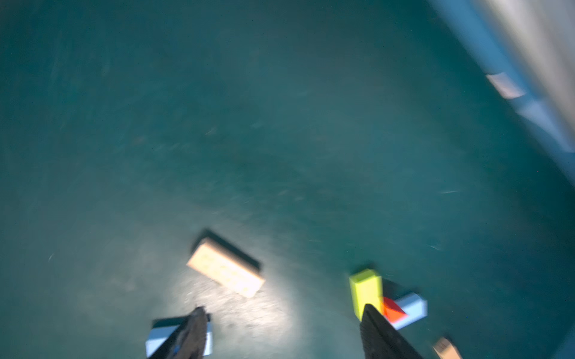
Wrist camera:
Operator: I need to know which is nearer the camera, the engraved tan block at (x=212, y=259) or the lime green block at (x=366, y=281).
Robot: engraved tan block
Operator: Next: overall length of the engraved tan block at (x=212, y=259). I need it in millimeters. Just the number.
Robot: 79
